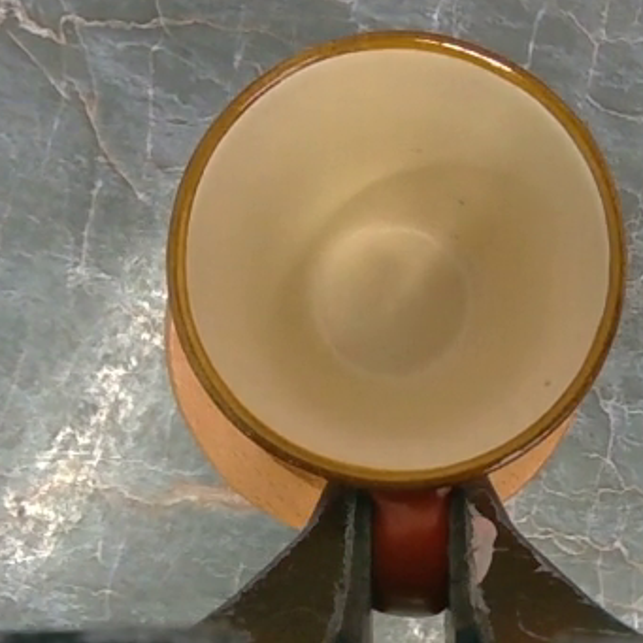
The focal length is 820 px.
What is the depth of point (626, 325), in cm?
18.6
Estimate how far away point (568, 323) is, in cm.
12.1
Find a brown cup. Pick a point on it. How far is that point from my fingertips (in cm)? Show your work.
Where the fingertips would meet: at (413, 480), depth ~ 14.9 cm
Brown cup: at (396, 244), depth ~ 12.8 cm
Forward = object depth - fingertip depth = 12.8 - 14.9 = -2.1 cm
Right of the fingertips ~ -0.2 cm
Down from the fingertips ~ -3.9 cm
Distance = sqrt(forward**2 + right**2 + down**2) = sqrt((-2.1)**2 + (-0.2)**2 + (-3.9)**2) = 4.4 cm
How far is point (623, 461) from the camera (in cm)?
18.9
